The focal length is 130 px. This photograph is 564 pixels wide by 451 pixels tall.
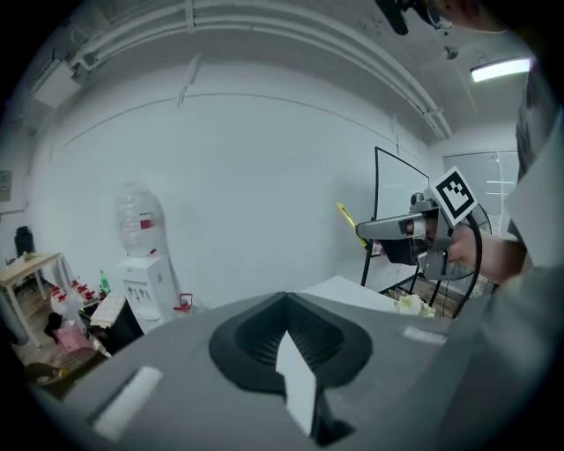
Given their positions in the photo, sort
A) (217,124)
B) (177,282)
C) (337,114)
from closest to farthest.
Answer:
(217,124)
(177,282)
(337,114)

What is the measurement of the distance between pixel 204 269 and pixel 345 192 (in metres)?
1.388

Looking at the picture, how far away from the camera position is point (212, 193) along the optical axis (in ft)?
2.871

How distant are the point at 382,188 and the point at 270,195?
86.9cm

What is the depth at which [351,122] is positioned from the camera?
1.064 metres

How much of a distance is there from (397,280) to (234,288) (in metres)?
2.263

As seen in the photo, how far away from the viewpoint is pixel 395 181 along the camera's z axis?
0.914 metres

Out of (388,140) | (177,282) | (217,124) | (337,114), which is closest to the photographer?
(217,124)

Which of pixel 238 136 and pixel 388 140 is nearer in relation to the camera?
pixel 238 136

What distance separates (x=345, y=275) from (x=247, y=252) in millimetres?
1043

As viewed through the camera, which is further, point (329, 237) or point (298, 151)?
point (329, 237)

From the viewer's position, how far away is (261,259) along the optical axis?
3.398ft

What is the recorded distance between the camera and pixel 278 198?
100.1 centimetres

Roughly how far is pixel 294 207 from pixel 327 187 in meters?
0.348

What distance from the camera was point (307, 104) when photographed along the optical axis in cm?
93.0

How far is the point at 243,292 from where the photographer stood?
103.8 cm

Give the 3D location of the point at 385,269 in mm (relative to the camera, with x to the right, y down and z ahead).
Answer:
(1323, 560, 1439)

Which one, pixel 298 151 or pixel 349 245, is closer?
pixel 298 151

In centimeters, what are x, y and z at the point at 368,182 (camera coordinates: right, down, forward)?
(88.3, -45.4, 121.0)

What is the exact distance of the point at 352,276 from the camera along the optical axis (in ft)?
4.347

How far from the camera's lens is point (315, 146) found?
3.312ft

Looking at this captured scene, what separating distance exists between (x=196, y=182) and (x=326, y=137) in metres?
1.126

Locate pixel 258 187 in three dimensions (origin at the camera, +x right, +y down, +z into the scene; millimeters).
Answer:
(-187, -290, 951)
